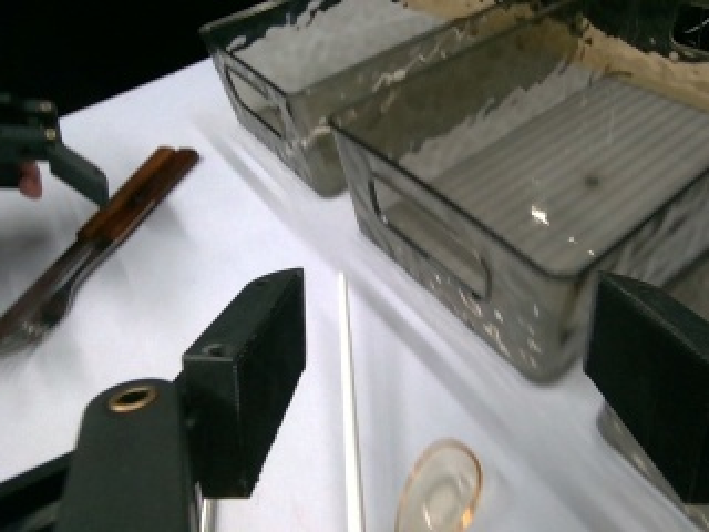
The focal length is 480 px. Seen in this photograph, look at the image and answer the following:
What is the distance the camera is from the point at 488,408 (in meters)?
0.205

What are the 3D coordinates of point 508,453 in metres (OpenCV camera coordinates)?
(0.063, 0.077, 0.191)

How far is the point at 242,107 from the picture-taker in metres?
0.367

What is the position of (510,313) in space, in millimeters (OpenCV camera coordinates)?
(63, 19, 190)

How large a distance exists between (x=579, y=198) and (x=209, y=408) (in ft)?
0.876

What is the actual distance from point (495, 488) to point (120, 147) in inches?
15.68

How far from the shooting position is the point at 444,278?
227 mm

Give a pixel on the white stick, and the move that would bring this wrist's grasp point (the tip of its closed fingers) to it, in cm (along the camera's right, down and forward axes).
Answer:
(346, 408), offset (-2.2, 5.5, 10.5)

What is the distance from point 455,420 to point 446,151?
176mm

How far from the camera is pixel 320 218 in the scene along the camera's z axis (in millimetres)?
313

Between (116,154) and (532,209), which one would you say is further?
(116,154)

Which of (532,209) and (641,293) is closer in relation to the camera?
(641,293)

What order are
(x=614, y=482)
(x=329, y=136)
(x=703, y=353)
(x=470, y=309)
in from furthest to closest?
(x=329, y=136) > (x=470, y=309) > (x=614, y=482) > (x=703, y=353)

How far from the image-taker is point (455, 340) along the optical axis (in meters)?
0.231

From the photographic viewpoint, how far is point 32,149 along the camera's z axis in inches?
11.43

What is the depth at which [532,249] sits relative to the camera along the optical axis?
258 millimetres

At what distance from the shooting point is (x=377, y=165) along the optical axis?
0.723 feet

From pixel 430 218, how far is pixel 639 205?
0.145 meters
